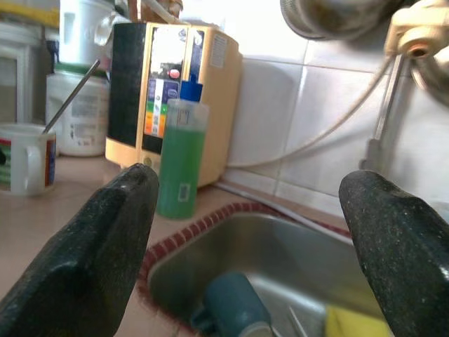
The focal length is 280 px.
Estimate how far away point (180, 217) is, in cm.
41.7
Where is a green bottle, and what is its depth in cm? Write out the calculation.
Pixel: (181, 158)
Endpoints: (163, 144), (202, 150)
Size in pixels = sqrt((202 - 163)^2 + (150 - 144)^2) = 39 px
True size: about 5.7 cm
Depth = focal length * true size / size in pixels = 280 * 5.7 / 39 = 40.9 cm
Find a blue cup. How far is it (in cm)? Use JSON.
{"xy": [235, 306], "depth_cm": 39.9}
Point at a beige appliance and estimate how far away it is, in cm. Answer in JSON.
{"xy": [219, 88], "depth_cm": 49.8}
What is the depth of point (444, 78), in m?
0.42
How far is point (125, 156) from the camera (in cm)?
54.9
